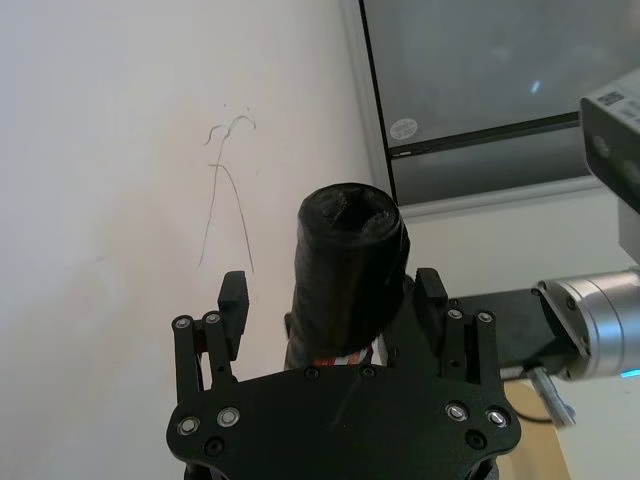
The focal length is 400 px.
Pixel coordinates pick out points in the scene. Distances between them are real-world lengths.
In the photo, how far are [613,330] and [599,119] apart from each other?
108mm

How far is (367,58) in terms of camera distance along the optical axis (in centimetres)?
101.0

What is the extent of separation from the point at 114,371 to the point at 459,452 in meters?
0.209

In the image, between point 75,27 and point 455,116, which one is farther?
point 455,116

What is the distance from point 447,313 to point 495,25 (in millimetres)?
1050

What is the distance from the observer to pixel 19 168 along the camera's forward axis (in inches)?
7.59

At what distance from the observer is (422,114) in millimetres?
1092

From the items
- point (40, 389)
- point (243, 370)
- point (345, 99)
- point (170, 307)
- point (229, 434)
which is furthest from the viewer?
point (345, 99)

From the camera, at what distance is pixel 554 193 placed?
85.3 cm

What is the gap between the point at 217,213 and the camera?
359 millimetres

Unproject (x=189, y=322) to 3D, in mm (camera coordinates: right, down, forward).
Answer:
(-52, 33, 158)

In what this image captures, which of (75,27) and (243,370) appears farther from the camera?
(243,370)

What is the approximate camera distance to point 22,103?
0.642 ft

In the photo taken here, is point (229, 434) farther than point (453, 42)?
No

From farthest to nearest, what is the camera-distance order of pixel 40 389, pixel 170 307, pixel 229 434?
pixel 170 307 > pixel 40 389 > pixel 229 434

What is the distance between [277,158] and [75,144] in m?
0.295

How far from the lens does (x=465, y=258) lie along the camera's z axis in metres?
0.848

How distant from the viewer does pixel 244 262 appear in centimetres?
39.5

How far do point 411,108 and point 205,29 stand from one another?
0.829 m

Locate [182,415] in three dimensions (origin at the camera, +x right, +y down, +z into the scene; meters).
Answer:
(-0.041, 0.052, 0.116)

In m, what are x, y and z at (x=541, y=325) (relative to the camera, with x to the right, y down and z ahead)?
(0.121, 0.046, 0.212)

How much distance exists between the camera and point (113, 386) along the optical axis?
23.2cm

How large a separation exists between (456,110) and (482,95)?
0.241 ft
